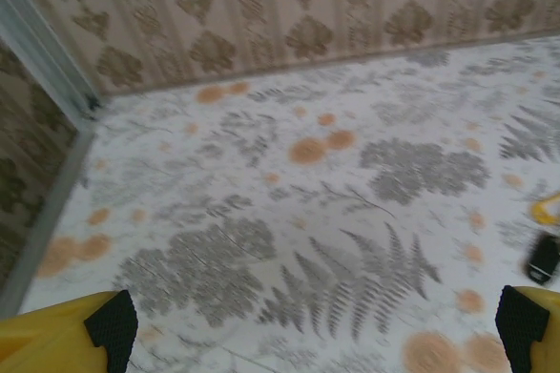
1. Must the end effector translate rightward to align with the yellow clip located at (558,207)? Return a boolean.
true
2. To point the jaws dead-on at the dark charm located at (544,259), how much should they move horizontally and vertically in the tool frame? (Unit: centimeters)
right by 19.6 cm and down by 13.0 cm
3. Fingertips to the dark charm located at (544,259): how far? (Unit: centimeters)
29.5 cm
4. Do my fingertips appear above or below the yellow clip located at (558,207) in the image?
below
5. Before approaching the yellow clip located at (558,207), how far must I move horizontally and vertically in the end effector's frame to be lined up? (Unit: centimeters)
right by 22.8 cm and down by 10.7 cm
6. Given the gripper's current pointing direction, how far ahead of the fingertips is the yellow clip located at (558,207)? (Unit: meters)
0.222 m
